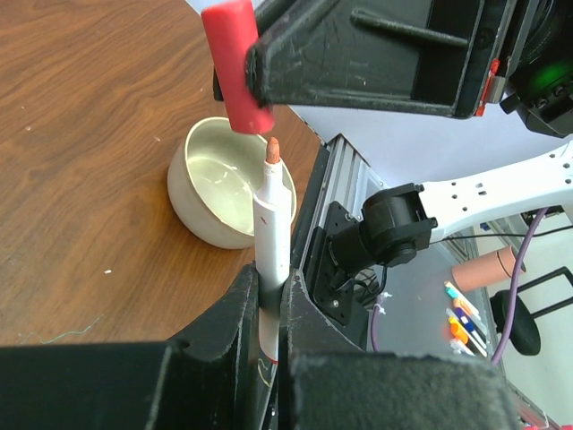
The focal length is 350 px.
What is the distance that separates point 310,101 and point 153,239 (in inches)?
10.89

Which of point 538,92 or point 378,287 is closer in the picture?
point 538,92

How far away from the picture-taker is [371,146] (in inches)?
28.22

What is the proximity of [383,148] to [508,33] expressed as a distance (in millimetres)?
608

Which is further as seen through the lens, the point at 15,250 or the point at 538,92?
the point at 15,250

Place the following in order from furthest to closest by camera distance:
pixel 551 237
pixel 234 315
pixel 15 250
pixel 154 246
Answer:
1. pixel 551 237
2. pixel 154 246
3. pixel 15 250
4. pixel 234 315

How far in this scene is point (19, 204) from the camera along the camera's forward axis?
26.4 centimetres

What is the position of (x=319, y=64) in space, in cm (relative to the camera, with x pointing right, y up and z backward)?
(0.7, 4.1, -9.4)

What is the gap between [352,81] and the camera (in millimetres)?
105

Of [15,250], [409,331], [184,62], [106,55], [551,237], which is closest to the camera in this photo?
[15,250]

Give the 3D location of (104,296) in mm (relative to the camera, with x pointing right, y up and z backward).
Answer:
(-151, -63, -278)

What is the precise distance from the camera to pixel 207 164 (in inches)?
16.08

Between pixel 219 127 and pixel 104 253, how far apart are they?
17.8 centimetres

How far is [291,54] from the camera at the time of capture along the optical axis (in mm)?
87

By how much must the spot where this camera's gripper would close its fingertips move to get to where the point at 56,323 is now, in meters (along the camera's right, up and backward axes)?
(-0.161, -0.052, -0.100)

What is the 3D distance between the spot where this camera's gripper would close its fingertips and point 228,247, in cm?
22.4

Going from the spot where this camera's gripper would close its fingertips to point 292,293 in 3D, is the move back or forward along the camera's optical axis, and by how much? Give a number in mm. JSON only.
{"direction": "back", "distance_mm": 38}

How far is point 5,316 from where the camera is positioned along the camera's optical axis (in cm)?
23.0

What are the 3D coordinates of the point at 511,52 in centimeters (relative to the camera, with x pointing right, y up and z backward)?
(7.8, 5.8, -12.2)

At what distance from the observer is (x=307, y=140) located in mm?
626

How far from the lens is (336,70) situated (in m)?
0.099

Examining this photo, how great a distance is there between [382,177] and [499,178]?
1.203 ft

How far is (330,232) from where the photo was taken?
20.68 inches

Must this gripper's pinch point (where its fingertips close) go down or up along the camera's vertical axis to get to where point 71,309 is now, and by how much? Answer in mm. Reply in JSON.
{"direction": "down", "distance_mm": 44}

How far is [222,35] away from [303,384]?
7.4 cm

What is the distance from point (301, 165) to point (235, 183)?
17.3 cm

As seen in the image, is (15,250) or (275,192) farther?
(15,250)
